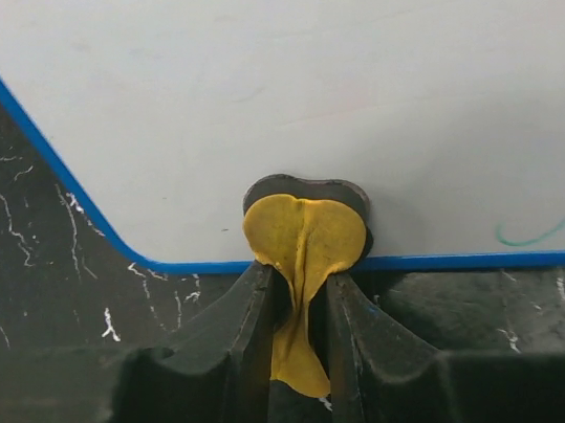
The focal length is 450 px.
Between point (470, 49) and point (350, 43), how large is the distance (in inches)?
1.07

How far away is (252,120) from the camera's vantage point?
0.434ft

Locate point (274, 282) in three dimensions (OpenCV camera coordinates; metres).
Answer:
(-0.002, 0.020, 0.130)

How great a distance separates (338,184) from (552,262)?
0.236 ft

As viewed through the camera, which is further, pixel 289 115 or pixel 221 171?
pixel 221 171

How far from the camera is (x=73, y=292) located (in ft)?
0.706

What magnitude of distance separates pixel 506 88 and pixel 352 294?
0.201 ft

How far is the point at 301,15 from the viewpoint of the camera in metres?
0.104

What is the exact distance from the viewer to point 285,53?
0.381 ft

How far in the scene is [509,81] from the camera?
0.337ft

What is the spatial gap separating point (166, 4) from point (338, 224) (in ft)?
0.244

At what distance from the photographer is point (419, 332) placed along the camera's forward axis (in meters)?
0.150

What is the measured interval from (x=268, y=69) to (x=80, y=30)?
0.055 meters

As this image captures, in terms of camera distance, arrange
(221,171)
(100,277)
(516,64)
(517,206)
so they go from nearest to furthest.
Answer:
(516,64) < (517,206) < (221,171) < (100,277)

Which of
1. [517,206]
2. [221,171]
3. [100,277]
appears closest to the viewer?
[517,206]

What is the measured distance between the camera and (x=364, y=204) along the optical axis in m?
0.129

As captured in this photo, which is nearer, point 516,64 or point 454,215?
point 516,64

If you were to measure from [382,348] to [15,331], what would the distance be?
21.3 cm

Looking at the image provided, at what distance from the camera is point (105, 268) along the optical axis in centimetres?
21.0

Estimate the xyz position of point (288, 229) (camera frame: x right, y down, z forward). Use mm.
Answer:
(2, 5, 130)

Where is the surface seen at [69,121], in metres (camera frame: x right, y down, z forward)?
(-0.066, -0.028, 0.145)

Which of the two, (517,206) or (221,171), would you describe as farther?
(221,171)

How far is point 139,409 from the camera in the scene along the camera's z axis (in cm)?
3.9
